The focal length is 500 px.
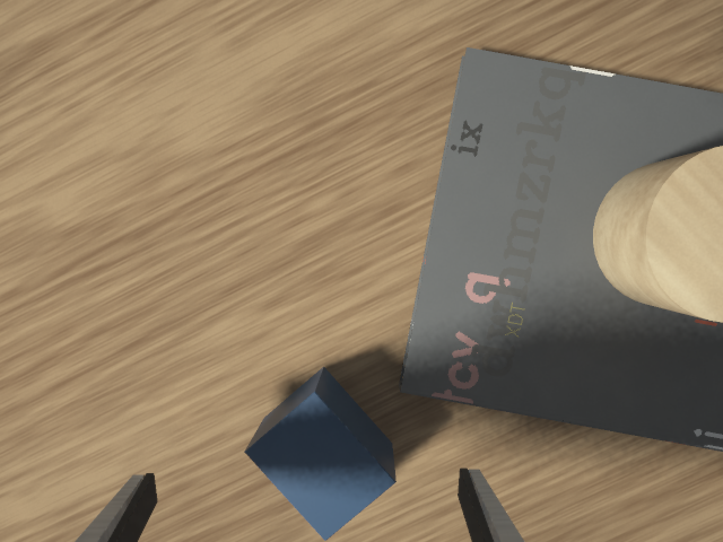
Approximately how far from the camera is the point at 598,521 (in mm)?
186

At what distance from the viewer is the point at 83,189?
0.591 ft

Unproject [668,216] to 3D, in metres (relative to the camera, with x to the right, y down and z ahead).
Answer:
(0.083, -0.015, 0.136)

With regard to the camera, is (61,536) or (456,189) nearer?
(456,189)

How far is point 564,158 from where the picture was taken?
167mm

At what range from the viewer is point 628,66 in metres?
0.174

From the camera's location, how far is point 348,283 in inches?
7.12

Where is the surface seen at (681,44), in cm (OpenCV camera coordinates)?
(11.1, -7.8, 17.3)

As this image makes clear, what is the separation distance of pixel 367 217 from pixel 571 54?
9.0 cm

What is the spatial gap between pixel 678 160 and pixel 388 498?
14.8cm

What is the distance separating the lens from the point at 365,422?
175mm

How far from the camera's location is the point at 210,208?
0.590 feet

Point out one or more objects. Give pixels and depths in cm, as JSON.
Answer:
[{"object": "block", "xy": [323, 454], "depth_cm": 15.5}, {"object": "book", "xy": [537, 264], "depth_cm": 17.0}, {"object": "cylinder", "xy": [667, 235], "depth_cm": 13.6}]

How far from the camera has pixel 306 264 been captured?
0.181 meters

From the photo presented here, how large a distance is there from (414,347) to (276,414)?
0.172ft

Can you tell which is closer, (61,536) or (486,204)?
(486,204)

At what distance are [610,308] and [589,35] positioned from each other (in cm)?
9.5
